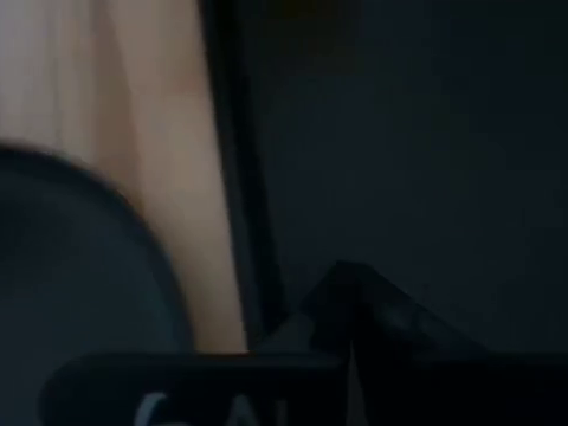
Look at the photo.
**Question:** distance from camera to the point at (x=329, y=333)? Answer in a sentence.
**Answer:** It's 6.5 centimetres away.

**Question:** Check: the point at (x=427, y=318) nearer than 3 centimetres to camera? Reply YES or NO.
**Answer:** NO

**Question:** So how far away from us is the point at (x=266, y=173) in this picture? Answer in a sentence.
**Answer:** The camera is 23.3 centimetres from the point at (x=266, y=173).

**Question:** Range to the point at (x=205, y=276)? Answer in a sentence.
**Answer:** It's about 22.4 centimetres away.

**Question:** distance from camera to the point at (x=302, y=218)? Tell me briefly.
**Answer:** Around 22.5 centimetres.

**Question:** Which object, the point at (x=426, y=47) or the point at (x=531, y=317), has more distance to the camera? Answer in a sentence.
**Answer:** It would be the point at (x=426, y=47).

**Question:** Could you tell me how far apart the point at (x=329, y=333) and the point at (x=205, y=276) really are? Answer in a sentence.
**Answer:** It's about 16.8 centimetres.

